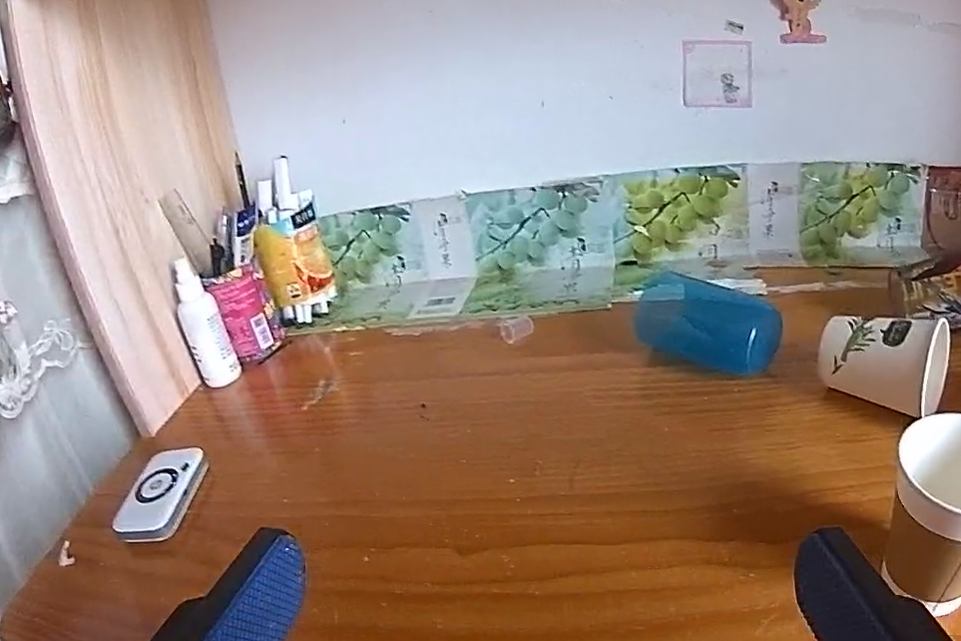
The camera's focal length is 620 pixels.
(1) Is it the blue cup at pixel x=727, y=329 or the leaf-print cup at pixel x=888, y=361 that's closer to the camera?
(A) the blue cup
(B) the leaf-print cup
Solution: B
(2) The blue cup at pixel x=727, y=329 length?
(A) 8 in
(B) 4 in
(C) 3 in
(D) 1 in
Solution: B
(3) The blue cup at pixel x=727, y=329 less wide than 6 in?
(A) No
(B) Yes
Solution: B
